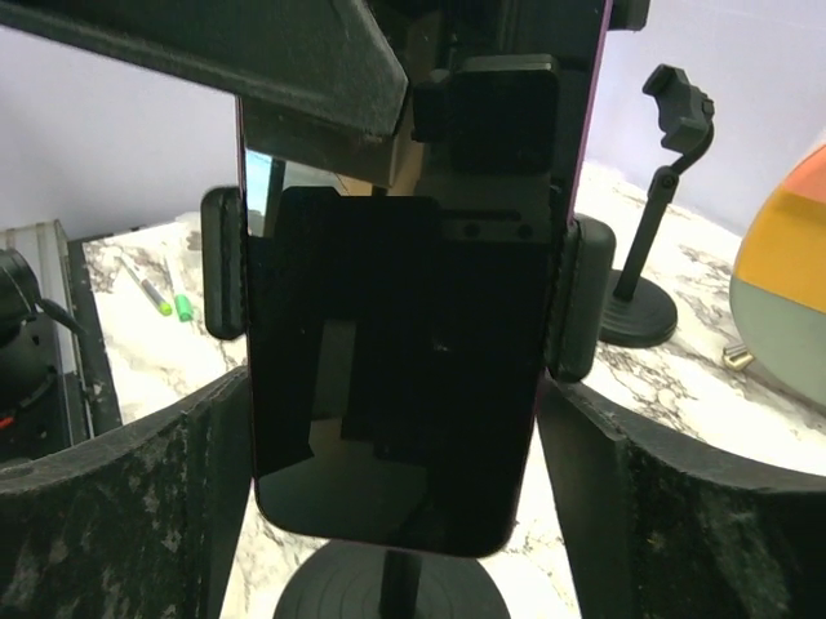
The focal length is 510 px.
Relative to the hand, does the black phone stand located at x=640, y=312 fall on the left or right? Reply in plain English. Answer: It's right for the black phone stand located at x=640, y=312.
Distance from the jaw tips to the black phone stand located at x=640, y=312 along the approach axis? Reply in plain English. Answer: Around 23.5 cm to go.
